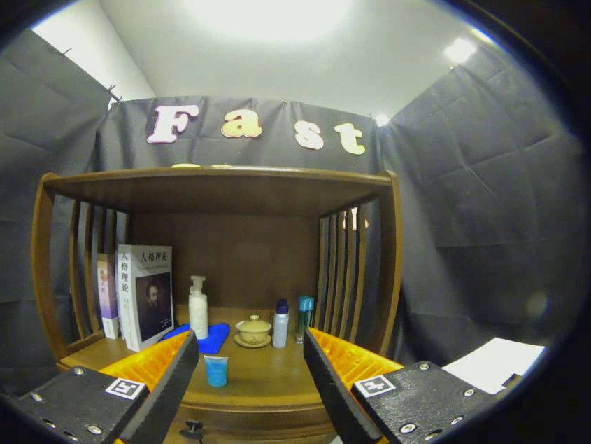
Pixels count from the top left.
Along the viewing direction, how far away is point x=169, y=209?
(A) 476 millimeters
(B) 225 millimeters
(A)
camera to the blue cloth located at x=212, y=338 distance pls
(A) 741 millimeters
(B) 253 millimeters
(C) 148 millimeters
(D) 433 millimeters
(D)
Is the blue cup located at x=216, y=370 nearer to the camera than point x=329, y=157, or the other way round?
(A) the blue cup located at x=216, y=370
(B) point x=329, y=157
(A)
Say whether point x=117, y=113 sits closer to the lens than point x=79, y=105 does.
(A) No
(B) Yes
(A)
